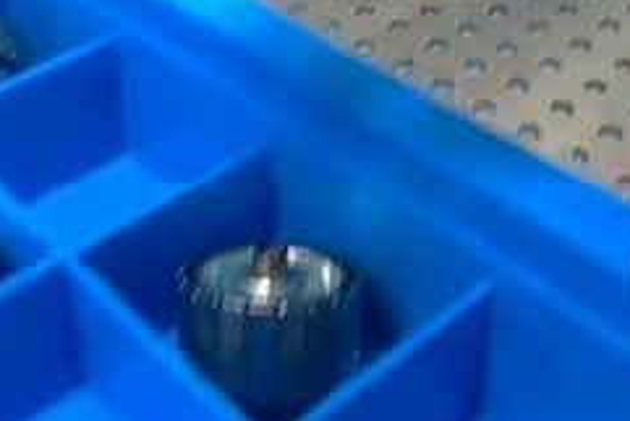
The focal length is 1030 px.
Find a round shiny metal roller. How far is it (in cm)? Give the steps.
Location: (270, 312)
Edges: (181, 336), (362, 336)
Span in pixels = 362 − 181 = 181 px
True span ≈ 3.4 cm
Distance from the camera = focal length × true span ÷ span in pixels = 1030 × 3.4 ÷ 181 = 19.3 cm
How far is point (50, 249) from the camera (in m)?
0.20
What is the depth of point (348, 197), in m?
0.20
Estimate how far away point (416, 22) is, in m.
0.34
